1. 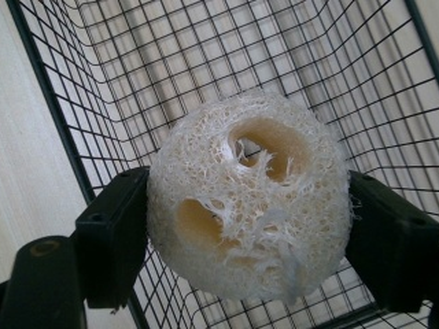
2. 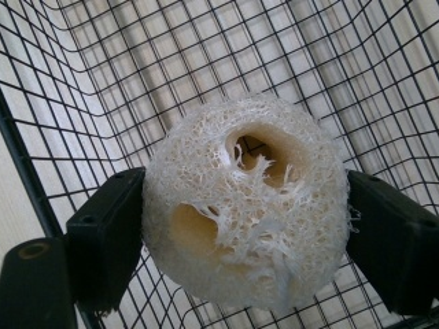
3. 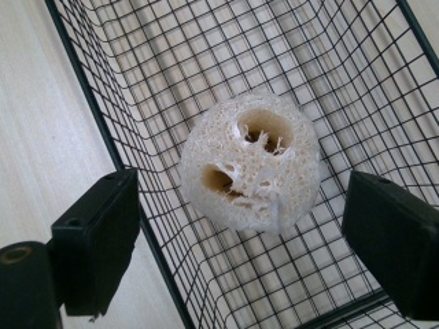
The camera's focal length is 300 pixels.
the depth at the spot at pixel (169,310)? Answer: 19.9 centimetres
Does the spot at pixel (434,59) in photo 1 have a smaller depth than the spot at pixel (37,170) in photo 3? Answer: yep
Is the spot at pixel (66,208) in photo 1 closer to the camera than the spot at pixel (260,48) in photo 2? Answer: nope
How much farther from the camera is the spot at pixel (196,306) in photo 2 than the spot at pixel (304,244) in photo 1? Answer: 9.5 centimetres
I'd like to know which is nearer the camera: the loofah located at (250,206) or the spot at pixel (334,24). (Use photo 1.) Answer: the loofah located at (250,206)
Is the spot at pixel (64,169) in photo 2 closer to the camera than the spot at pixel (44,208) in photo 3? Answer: yep
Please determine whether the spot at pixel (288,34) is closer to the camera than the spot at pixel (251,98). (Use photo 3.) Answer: nope
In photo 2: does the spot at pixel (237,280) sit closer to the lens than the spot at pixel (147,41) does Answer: yep
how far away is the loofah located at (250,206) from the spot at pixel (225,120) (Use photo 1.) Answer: 2.2 centimetres
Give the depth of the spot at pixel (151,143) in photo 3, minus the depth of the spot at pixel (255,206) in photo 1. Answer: 13.8 centimetres
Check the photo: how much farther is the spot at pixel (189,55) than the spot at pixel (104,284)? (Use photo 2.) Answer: 9.5 centimetres
